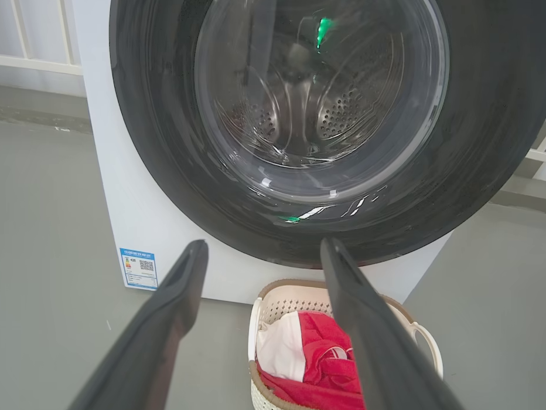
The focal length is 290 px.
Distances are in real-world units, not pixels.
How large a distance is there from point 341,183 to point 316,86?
0.521ft

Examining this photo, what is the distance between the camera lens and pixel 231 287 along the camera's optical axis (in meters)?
0.651

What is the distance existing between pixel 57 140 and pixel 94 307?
2.976 ft

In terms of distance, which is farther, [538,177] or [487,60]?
[538,177]

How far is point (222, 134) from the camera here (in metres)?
0.463

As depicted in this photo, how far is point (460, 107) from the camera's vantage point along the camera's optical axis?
0.381 meters

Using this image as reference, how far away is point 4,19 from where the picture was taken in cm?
107.2

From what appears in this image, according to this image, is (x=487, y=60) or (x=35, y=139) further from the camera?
(x=35, y=139)

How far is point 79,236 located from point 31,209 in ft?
0.648

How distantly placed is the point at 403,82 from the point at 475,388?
2.291 ft

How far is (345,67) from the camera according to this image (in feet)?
1.375

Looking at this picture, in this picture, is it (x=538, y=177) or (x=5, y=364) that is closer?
(x=5, y=364)

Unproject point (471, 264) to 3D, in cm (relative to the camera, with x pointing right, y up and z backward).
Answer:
(73.2, -21.9, -105.6)

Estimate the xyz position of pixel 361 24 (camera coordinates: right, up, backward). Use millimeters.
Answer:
(116, 236, -384)

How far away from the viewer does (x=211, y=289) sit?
0.662 m

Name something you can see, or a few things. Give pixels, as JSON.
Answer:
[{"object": "bare steel drum", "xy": [340, 107]}]

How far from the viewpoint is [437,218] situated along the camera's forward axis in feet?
1.367

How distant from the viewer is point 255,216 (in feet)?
1.644
